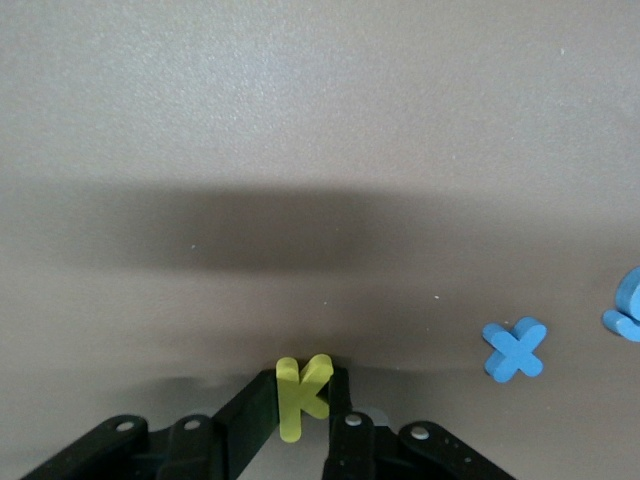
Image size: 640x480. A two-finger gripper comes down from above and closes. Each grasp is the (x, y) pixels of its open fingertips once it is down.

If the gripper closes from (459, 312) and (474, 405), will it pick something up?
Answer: No

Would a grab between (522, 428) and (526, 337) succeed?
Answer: No

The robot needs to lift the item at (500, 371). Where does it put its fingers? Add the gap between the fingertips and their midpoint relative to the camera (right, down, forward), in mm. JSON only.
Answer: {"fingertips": [[505, 307], [507, 388]], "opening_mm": 39, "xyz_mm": [79, 45, 165]}

